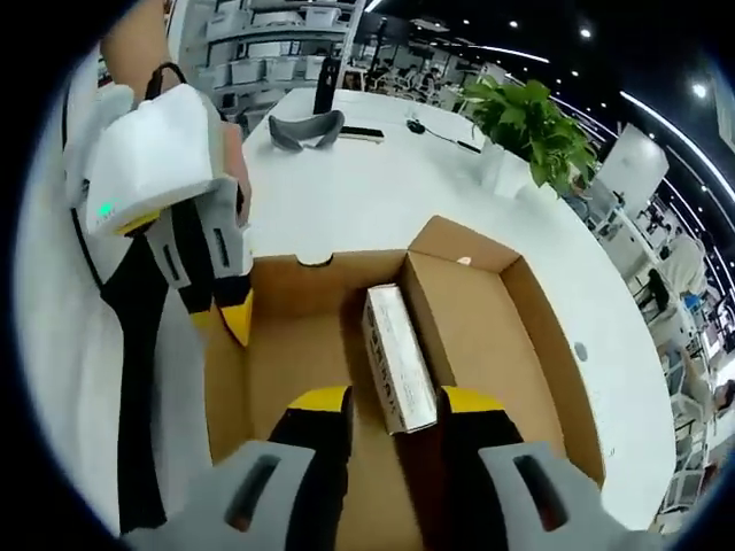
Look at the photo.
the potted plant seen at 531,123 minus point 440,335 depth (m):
0.21
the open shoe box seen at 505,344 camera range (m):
0.20
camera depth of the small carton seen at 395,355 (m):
0.17
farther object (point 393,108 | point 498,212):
point 393,108
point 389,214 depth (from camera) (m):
0.38
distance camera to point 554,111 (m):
0.34
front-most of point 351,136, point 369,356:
point 369,356
